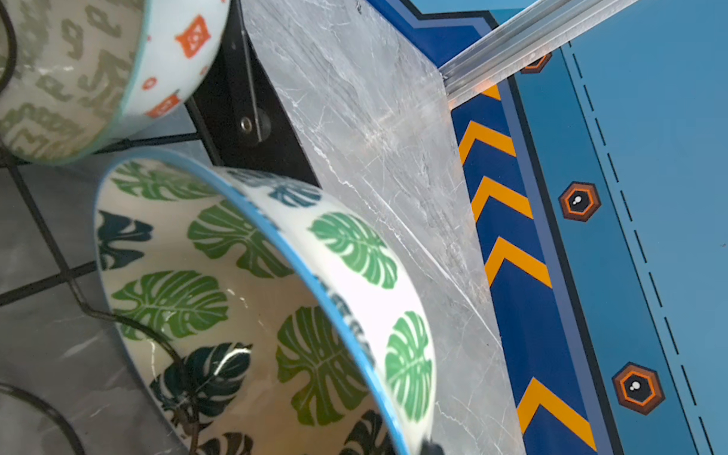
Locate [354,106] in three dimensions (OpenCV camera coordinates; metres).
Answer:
(-0.005, -0.094, 0.342)

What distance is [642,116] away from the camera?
0.415m

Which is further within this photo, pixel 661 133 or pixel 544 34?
pixel 544 34

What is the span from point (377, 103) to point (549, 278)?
0.911 ft

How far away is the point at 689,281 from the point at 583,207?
12.9cm

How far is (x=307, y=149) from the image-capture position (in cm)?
28.0

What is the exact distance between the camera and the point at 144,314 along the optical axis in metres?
0.147

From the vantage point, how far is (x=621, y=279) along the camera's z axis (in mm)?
402

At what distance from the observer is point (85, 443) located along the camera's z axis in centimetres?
14.6

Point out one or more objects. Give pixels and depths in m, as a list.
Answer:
- leaf-patterned bowl [259, 337]: 0.161 m

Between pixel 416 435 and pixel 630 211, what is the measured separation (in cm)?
43.8

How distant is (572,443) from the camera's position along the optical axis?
0.410 m

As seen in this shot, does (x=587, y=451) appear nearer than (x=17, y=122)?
No

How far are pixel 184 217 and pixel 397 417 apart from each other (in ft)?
0.301

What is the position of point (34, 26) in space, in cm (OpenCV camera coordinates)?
(-11.5, -6.6, 16.2)

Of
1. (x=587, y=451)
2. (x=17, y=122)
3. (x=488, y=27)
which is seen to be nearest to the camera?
(x=17, y=122)

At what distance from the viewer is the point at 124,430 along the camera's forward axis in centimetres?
15.5

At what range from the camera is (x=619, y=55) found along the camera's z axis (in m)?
0.441
